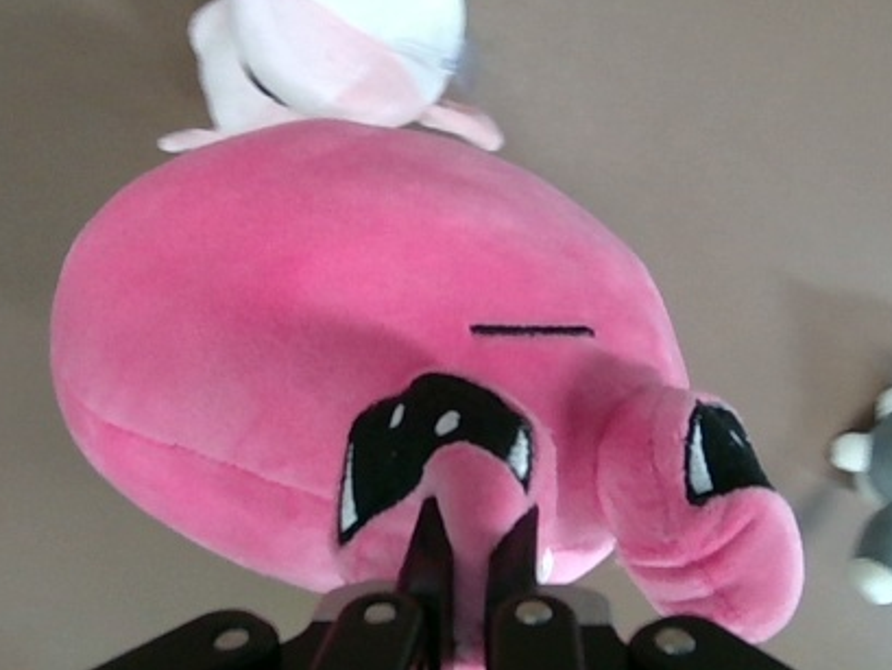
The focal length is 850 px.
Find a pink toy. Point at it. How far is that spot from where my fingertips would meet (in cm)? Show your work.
Where the fingertips would meet: at (477, 582), depth ≈ 16.4 cm
Pink toy: at (328, 324), depth ≈ 19.7 cm
Forward = object depth - fingertip depth = 19.7 - 16.4 = 3.3 cm
Right of the fingertips ≈ -3.7 cm
Down from the fingertips ≈ -4.8 cm
Straight-line distance = √(forward² + right² + down²) = √(3.3² + (-3.7)² + (-4.8)²) = 6.9 cm
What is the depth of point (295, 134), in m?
0.226
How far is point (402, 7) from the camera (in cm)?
36.0
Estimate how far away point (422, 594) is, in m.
0.128
